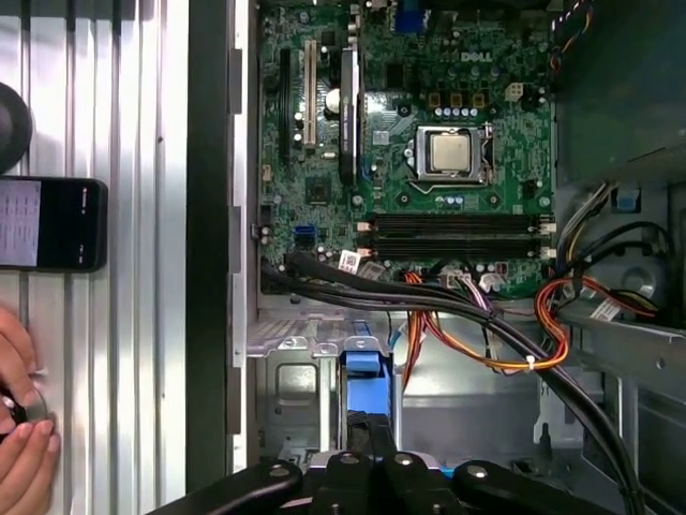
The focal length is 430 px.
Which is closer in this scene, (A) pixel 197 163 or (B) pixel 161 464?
(A) pixel 197 163

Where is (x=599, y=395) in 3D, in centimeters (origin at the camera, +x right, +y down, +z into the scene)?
(21.3, 11.0, 34.9)

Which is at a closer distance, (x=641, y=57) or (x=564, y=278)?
(x=641, y=57)

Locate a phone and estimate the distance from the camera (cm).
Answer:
(48,223), 35.2 cm

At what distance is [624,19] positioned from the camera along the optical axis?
10.83 inches

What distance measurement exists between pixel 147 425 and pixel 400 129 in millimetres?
333

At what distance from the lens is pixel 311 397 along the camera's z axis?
0.362 metres

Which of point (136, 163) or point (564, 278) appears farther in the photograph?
point (136, 163)

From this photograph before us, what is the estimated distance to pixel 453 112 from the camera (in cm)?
34.9

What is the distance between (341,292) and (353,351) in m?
0.073

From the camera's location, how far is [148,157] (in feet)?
1.205

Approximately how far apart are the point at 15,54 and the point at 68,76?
0.049 m

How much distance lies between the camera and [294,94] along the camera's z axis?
347 mm

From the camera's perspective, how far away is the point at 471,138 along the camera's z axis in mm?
348

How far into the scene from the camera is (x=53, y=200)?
1.156ft

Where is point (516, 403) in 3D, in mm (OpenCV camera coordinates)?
(150, 122, 366)

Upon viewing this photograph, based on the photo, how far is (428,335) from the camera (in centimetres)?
36.6

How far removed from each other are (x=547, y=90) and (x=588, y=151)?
0.243ft
